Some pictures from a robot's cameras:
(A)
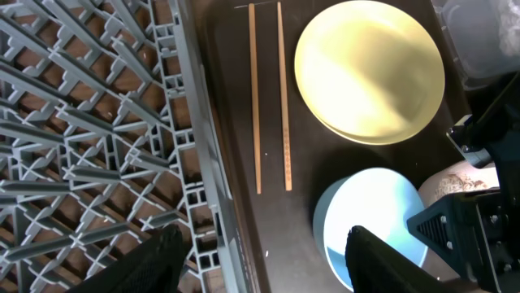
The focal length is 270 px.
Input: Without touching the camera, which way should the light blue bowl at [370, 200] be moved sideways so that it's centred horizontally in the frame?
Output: Left.
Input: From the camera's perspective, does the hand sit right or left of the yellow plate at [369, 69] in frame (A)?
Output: Left.
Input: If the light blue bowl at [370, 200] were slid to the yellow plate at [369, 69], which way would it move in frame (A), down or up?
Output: Up.
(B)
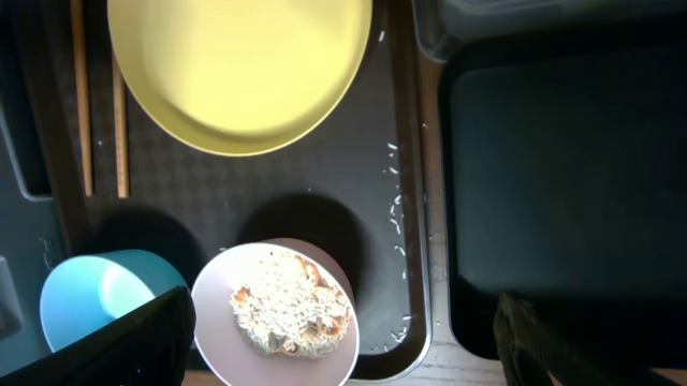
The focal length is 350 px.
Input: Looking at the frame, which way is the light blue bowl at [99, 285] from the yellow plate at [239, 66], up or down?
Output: Down.
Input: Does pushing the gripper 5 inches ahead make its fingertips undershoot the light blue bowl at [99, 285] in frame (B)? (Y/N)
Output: Y.
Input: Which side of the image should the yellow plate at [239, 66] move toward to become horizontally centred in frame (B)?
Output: Right.
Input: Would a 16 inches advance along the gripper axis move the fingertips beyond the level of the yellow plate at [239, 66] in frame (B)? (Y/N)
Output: Y.
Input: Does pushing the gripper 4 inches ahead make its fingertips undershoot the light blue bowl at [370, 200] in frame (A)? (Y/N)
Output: Y.
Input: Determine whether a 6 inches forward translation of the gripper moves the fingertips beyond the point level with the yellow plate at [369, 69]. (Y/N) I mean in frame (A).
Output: N.
